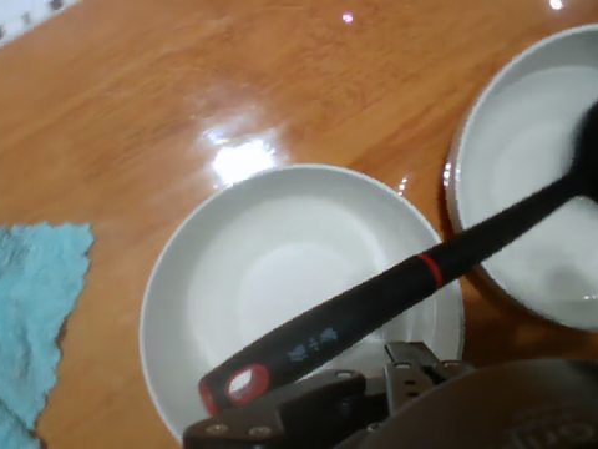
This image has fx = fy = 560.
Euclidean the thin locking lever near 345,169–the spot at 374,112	Thin locking lever not found
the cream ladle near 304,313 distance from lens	Not in frame
